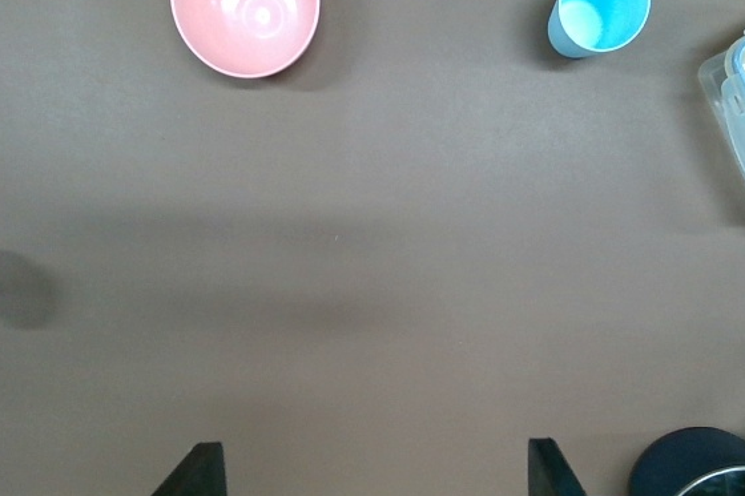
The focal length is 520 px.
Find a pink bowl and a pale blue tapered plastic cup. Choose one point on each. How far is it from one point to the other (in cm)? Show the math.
Pink bowl: at (245, 0), depth ≈ 48.8 cm
Pale blue tapered plastic cup: at (600, 11), depth ≈ 48.7 cm
Gap across the image ≈ 33.9 cm
Depth gap = 48.8 - 48.7 = 0.1 cm
Distance = √(gap across the image² + depth gap²) = √(33.9² + 0.1²) = 33.9 cm
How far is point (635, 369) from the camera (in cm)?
56.9
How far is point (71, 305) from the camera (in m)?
0.57
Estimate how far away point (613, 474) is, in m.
0.59
